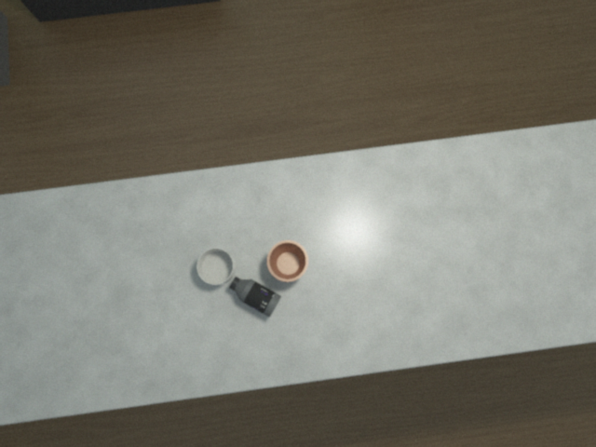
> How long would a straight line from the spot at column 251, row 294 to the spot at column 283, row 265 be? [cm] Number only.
10.7
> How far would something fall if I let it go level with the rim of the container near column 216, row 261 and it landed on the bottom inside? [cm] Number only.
4.5
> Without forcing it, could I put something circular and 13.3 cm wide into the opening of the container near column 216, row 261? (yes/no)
no
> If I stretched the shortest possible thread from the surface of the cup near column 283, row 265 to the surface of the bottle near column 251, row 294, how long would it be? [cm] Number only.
3.0
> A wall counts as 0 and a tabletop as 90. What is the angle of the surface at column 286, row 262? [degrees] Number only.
90
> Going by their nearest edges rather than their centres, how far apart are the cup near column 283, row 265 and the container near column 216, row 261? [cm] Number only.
7.4
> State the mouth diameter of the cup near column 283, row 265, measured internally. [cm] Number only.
7.9
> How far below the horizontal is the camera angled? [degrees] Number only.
80
